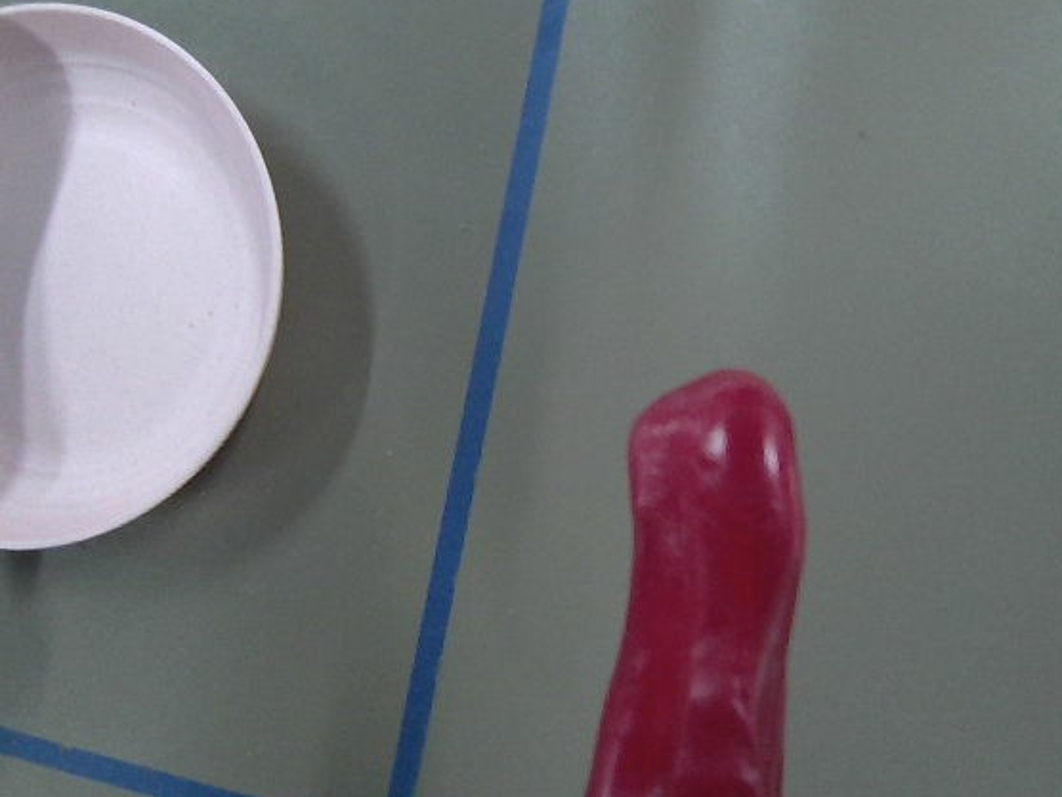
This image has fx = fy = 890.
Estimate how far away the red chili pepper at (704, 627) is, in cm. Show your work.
Actual size ≈ 2.7 cm
Edges: (627, 621), (787, 635)
Size in pixels = sqrt((787 - 627)^2 + (635 - 621)^2) = 161 px
Depth = focal length * actual size / size in pixels = 890 * 2.7 / 161 = 14.9 cm
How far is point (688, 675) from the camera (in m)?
0.141
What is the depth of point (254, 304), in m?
0.333
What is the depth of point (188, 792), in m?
0.335
